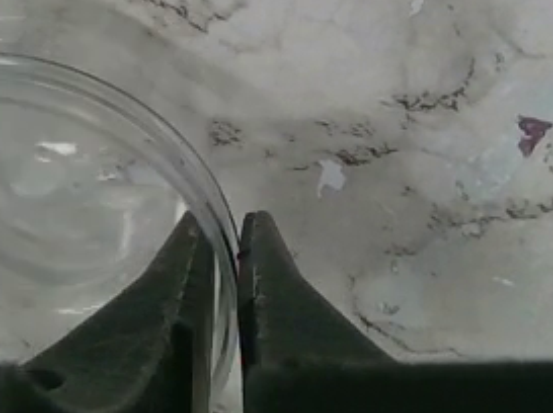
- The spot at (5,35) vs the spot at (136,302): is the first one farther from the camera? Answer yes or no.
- Yes
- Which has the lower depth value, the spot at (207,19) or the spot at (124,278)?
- The spot at (207,19)
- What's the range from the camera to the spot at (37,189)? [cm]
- 19.0 centimeters
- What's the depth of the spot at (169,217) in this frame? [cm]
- 19.1 centimeters
